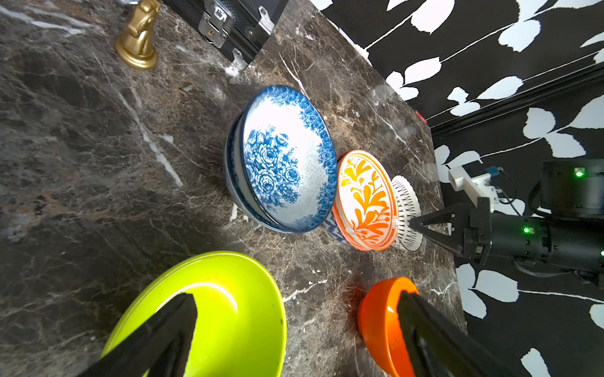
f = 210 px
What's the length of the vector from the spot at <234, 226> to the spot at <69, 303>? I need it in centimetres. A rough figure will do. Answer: 12 centimetres
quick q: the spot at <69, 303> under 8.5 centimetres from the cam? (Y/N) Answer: N
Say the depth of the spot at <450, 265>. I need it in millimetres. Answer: 584 millimetres
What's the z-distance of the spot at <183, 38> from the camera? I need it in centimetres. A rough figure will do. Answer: 22 centimetres
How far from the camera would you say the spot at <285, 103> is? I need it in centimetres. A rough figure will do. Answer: 20 centimetres
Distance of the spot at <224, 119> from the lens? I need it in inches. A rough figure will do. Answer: 9 inches
